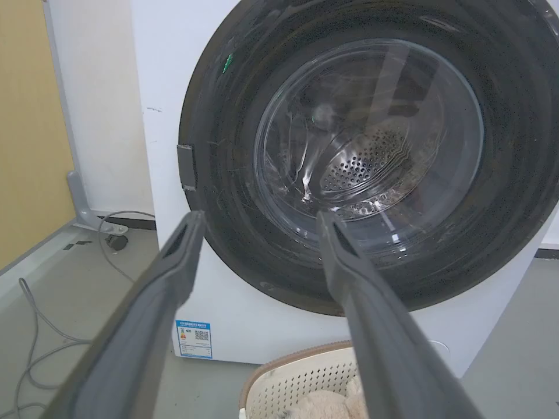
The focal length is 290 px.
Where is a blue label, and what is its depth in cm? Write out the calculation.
Pixel: (191, 330)
Endpoints: (177, 339), (211, 339)
Size in pixels = 211 - 177 = 34 px
Actual size ≈ 7.1 cm
Depth = focal length × actual size / size in pixels = 290 × 7.1 / 34 = 60.6 cm
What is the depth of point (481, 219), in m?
0.393
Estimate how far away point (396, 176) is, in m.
0.449
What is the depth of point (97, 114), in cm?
92.5
